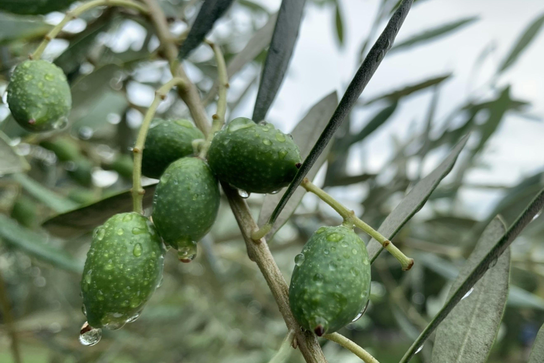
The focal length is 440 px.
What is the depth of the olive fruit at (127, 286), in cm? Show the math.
Endpoints: (113, 215), (97, 342)
Physical size ≈ 2.4 cm
Size in pixels = √((113 - 97)² + (342 - 215)²) = 128 px
Distance from the camera = focal length · physical size / size in pixels = 440 · 2.4 / 128 = 8.2 cm
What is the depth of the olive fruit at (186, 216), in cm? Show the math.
Endpoints: (185, 156), (185, 262)
Physical size ≈ 2.0 cm
Size in pixels = 262 - 156 = 106 px
Distance from the camera = focal length · physical size / size in pixels = 440 · 2.0 / 106 = 8.3 cm
